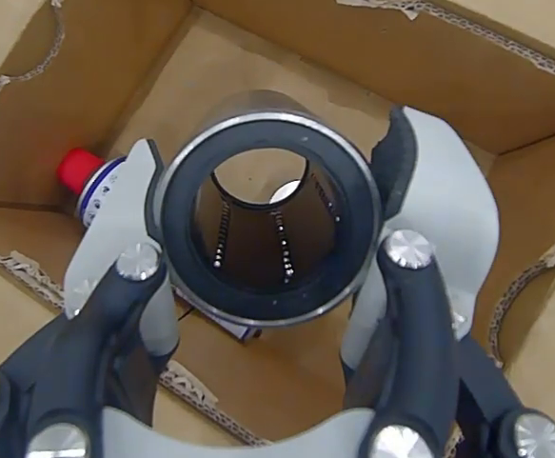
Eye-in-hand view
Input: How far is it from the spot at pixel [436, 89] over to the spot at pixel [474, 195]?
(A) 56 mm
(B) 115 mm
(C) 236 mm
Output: C
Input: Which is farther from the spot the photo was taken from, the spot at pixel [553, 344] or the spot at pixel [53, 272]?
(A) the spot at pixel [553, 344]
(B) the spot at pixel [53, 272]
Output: B
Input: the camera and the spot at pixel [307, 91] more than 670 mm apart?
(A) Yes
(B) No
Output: B
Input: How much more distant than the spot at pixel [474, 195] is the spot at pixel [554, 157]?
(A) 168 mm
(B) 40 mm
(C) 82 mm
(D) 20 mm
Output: A
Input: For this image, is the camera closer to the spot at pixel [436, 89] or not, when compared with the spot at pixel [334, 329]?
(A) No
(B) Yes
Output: B
